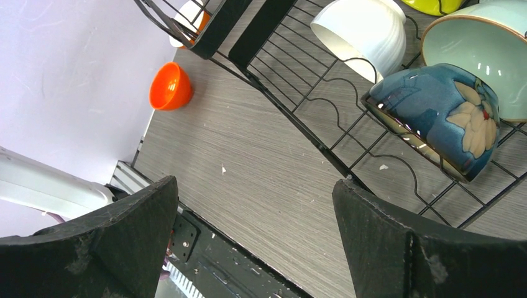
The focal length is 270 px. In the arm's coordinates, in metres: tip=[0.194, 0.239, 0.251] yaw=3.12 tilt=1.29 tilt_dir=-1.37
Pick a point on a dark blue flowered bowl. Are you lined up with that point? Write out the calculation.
Dark blue flowered bowl: at (432, 102)
Where the gripper would land if lowered straight down: (376, 218)
Offset right in the picture: about 0.087 m
Offset up in the picture: about 0.071 m
Picture right, in the arm's axes = (cos(yaw), sin(yaw)) = (cos(3.12), sin(3.12)) = (-1.000, 0.022)
Picture up, in the arm's axes = (-sin(yaw), cos(yaw)) = (-0.022, -1.000)
Move = offset right * picture right + offset up * picture up = 0.087 * (-1.000, 0.022) + 0.071 * (-0.022, -1.000) = (-0.089, -0.069) m
Target = tip + move = (0.194, 0.239) + (-0.089, -0.069) = (0.105, 0.170) m
Distance to move = sqrt((-0.089)^2 + (-0.069)^2) = 0.113 m
Lined up (within 0.02 m)? 0.113 >= 0.02, so no
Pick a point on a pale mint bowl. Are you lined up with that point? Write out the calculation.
Pale mint bowl: at (475, 40)
Where the gripper would land if lowered straight down: (376, 218)
Offset right in the picture: about 0.129 m
Offset up in the picture: about 0.141 m
Picture right, in the arm's axes = (cos(yaw), sin(yaw)) = (cos(3.12), sin(3.12)) = (-1.000, 0.022)
Picture up, in the arm's axes = (-sin(yaw), cos(yaw)) = (-0.022, -1.000)
Move = offset right * picture right + offset up * picture up = 0.129 * (-1.000, 0.022) + 0.141 * (-0.022, -1.000) = (-0.132, -0.138) m
Target = tip + move = (0.194, 0.239) + (-0.132, -0.138) = (0.062, 0.101) m
Distance to move = sqrt((-0.132)^2 + (-0.138)^2) = 0.191 m
Lined up (within 0.02 m)? 0.191 >= 0.02, so no
